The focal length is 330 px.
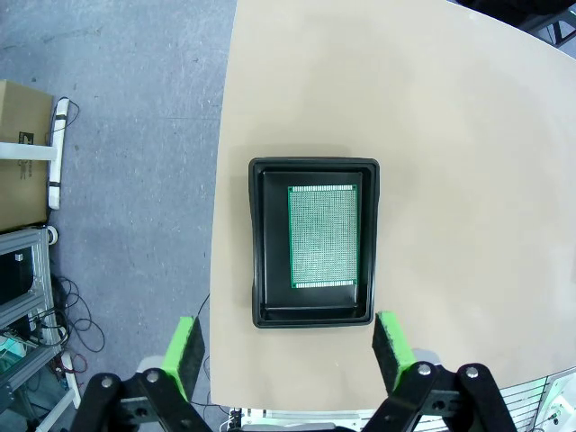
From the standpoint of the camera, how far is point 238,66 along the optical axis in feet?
1.130

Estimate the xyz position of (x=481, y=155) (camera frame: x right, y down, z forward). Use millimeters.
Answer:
(255, -86, 370)

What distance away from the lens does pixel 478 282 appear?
15.49 inches

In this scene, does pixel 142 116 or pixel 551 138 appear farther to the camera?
pixel 142 116

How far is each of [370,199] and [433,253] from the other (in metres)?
0.123

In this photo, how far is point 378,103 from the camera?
35.6cm

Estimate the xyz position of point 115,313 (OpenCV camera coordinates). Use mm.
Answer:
(-774, 417, 1280)

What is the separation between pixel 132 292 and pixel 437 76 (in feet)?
4.421

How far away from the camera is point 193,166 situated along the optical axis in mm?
1205

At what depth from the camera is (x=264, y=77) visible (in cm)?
34.7

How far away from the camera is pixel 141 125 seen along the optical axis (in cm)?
117.5

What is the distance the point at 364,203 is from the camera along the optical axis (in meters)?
0.356

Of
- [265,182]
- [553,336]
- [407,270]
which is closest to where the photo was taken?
[265,182]

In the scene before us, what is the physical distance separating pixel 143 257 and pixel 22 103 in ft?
2.753

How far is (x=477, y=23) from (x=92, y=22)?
151.8 cm

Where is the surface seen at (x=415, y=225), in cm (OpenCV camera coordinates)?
(15.6, 0.6, 37.8)

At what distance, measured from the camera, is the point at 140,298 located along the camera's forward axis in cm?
127.3

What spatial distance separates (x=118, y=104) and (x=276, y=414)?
1.247m

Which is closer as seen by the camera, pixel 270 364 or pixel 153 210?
pixel 270 364

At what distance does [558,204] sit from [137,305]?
4.775 ft

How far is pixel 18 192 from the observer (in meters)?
0.973

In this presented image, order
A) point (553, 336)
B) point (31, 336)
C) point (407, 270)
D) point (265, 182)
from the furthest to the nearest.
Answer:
point (31, 336), point (553, 336), point (407, 270), point (265, 182)

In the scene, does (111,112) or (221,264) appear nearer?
(221,264)
